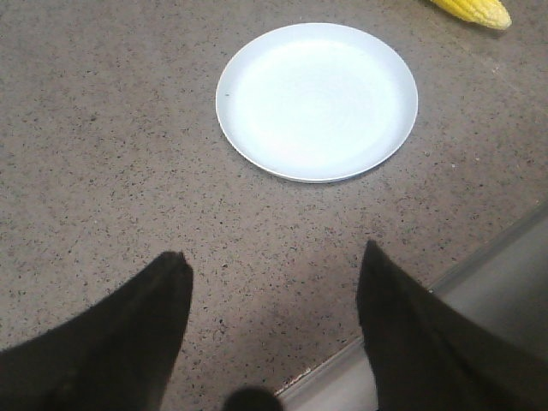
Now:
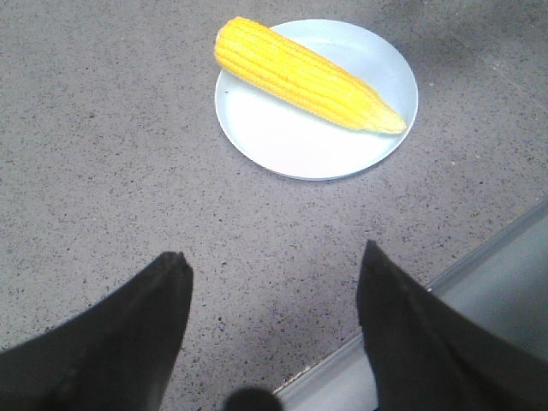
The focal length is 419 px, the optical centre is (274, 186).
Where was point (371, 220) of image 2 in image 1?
[371, 222]
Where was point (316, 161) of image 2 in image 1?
[316, 163]
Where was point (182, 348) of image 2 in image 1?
[183, 350]
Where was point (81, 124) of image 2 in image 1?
[82, 127]
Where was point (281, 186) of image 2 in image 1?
[281, 188]
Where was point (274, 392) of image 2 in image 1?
[275, 394]
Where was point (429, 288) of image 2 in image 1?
[430, 290]
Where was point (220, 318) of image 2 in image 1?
[221, 321]
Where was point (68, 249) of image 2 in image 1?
[69, 252]
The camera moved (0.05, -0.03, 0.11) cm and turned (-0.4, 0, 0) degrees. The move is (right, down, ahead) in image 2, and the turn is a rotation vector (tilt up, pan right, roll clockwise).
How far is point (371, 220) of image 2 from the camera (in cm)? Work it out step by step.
In image 1: (371, 222)
Lens distortion: small
Without the rotation = (371, 222) rotated by (0.4, 0, 0) degrees = (371, 219)
Shift in y = 219 - 220 = -1 px, too small to triangulate
Estimated depth: about 34.1 cm
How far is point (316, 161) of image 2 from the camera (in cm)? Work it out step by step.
In image 1: (316, 163)
Lens distortion: small
Without the rotation = (316, 163) rotated by (0.4, 0, 0) degrees = (316, 160)
Shift in y = 160 - 161 = -1 px, too small to triangulate
Estimated depth: about 36.3 cm
